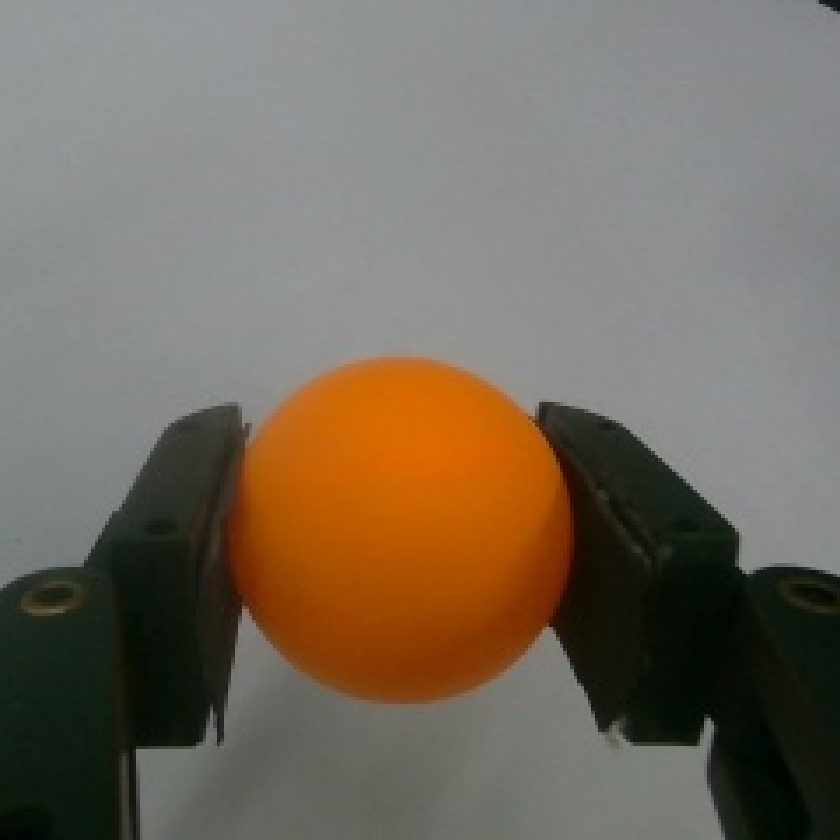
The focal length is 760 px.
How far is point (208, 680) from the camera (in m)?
0.07
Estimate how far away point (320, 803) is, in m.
0.14
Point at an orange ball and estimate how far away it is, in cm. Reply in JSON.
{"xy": [400, 523], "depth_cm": 6.8}
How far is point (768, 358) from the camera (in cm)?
22.5
